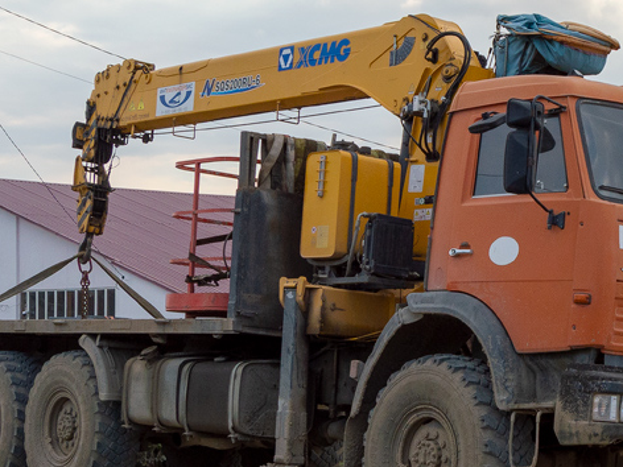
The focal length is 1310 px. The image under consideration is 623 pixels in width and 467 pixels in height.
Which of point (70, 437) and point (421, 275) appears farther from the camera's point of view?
point (70, 437)

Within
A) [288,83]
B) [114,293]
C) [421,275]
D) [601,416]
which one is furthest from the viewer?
[114,293]

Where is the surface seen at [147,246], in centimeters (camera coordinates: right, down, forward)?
(-367, 27, 2989)

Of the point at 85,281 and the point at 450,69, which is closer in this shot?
the point at 450,69

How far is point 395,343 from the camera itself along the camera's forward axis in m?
9.13

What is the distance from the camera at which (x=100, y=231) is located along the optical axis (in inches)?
536

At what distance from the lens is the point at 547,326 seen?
26.0ft

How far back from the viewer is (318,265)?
10.1 m

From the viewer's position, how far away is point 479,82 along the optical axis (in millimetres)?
8955

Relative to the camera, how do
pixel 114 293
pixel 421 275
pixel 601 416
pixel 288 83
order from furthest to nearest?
pixel 114 293 > pixel 288 83 > pixel 421 275 > pixel 601 416

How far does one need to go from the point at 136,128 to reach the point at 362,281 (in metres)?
4.55

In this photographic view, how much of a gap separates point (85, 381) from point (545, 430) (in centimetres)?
474

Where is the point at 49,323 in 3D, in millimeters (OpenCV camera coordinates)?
(-2422, 833, 12461)

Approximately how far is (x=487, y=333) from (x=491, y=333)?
25 millimetres

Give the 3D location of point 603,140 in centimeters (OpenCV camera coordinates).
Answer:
(185, -59, 813)

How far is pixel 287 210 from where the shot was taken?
34.1ft

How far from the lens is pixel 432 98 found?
9.79 m

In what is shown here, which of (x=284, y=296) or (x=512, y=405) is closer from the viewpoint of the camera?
(x=512, y=405)

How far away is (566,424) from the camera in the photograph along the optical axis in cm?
770

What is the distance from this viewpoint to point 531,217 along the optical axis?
26.5 feet

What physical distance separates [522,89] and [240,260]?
2.84m

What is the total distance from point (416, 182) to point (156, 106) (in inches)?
156

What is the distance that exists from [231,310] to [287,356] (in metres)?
0.69
